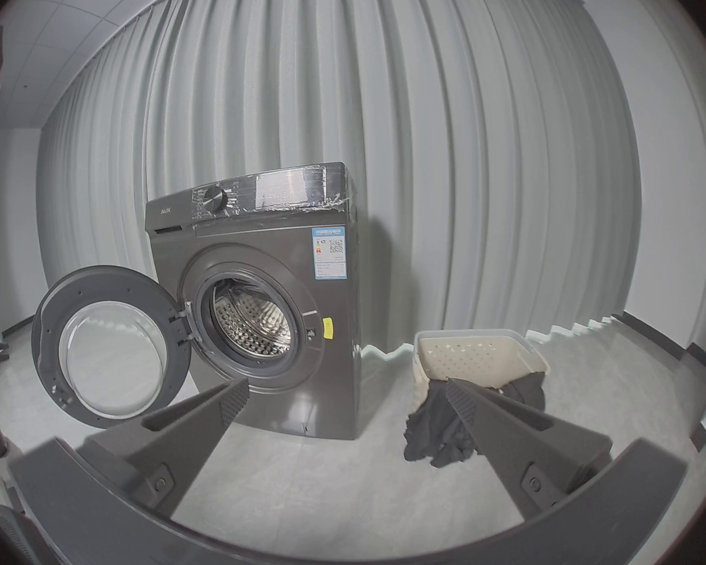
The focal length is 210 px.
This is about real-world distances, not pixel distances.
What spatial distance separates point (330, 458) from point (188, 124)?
165.8cm

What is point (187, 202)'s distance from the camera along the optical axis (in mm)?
419

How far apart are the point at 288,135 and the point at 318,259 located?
2.553 ft

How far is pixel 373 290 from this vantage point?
1.067 metres

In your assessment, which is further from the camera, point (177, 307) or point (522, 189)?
point (522, 189)

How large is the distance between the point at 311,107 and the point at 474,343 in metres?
1.192

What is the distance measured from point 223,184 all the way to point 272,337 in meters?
0.548

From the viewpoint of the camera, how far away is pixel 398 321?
107.5 centimetres

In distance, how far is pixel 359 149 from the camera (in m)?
0.856

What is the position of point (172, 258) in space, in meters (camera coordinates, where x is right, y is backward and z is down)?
(-0.502, -0.473, -0.064)

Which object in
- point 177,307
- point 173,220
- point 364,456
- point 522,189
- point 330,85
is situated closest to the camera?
point 173,220

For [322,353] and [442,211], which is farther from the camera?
[442,211]

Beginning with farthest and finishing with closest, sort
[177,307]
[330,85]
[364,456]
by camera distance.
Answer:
1. [330,85]
2. [364,456]
3. [177,307]

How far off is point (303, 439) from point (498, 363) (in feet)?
2.481

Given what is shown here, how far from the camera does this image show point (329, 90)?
0.750 m

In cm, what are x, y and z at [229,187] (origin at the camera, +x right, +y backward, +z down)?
(-27.5, -40.6, -21.2)

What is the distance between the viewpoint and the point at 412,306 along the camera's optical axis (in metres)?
1.109

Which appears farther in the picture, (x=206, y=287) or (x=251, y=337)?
(x=251, y=337)

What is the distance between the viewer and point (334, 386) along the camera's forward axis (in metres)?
0.552

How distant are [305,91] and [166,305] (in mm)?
1026

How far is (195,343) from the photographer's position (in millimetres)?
565

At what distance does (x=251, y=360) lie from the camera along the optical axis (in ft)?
1.985

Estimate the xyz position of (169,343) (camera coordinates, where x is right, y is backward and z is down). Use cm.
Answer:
(-51.3, -46.5, 17.7)
